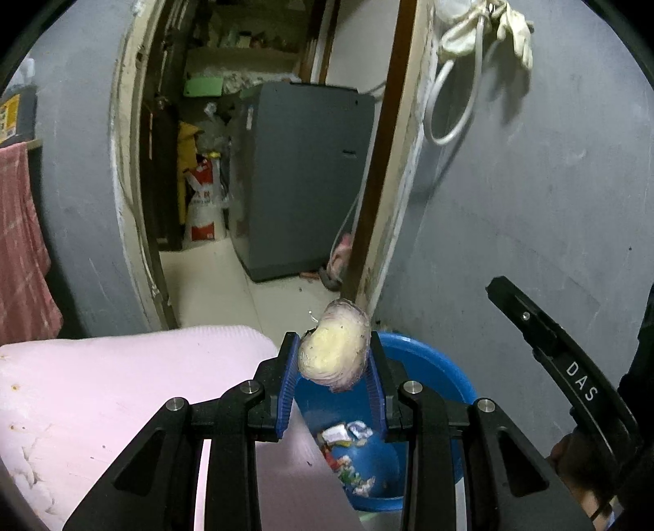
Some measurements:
Question: Where in the image can you see the blue bin?
Answer: 433,364

Question: Is the surface at 128,312 nearer the camera than the surface at 267,374, or is it the reverse?
Answer: The surface at 267,374.

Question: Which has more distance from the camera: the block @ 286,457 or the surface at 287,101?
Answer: Not visible.

Question: Estimate the camera's range to the surface at 298,217. Answer in centimetres. No need to be exact. Say it as you would aloud.
Answer: One hundred one centimetres.

